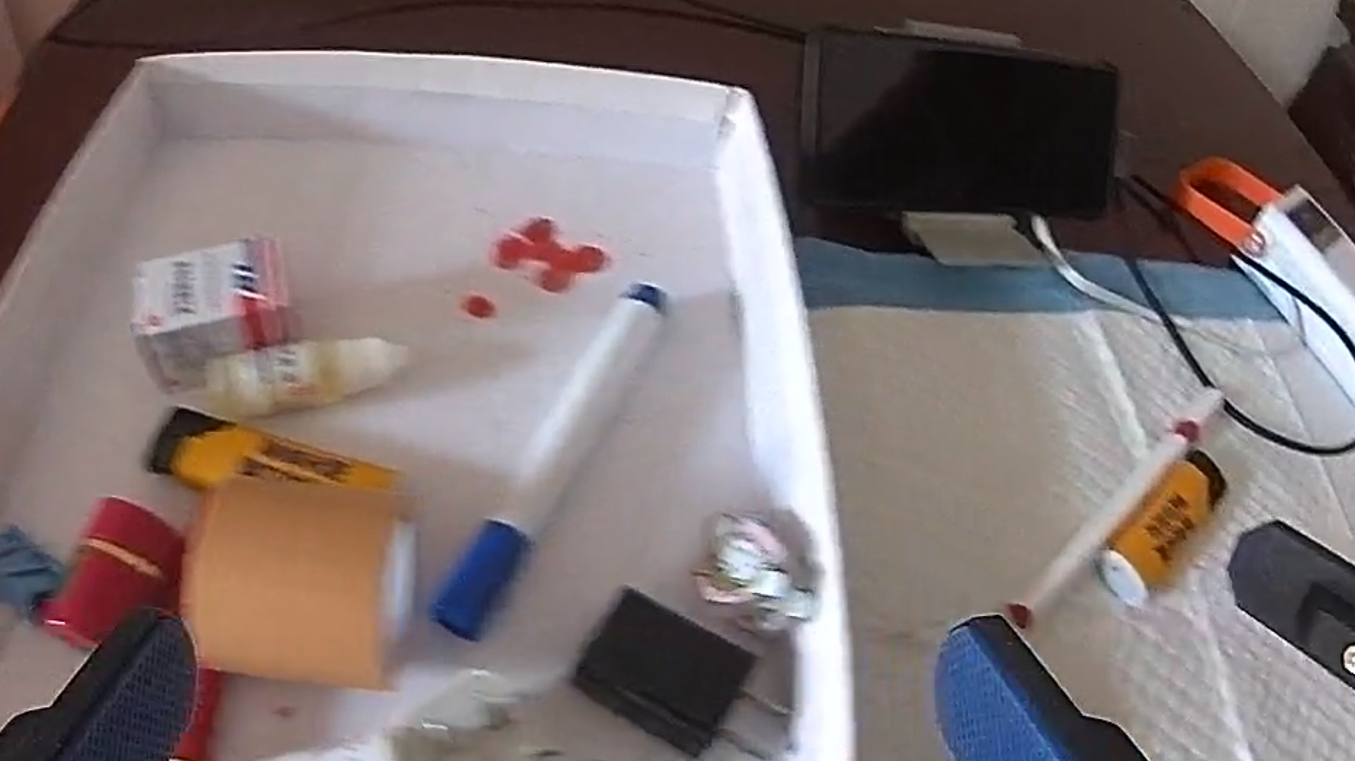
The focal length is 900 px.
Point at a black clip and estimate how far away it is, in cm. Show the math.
Position in the image: (667, 671)
Opposite edges: (633, 725), (692, 621)
Size in the image = √((692 − 633)² + (725 − 621)²) = 120 px
Physical size ≈ 3.1 cm
Depth = focal length × physical size / size in the image = 900 × 3.1 / 120 = 23.2 cm
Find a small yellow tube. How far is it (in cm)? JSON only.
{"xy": [1167, 531], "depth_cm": 25.9}
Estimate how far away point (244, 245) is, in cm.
27.1
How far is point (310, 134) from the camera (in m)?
0.352
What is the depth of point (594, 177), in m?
0.352
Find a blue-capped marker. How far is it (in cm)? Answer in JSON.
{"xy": [563, 437], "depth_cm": 26.4}
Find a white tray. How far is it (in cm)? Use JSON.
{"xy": [794, 364], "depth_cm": 26.1}
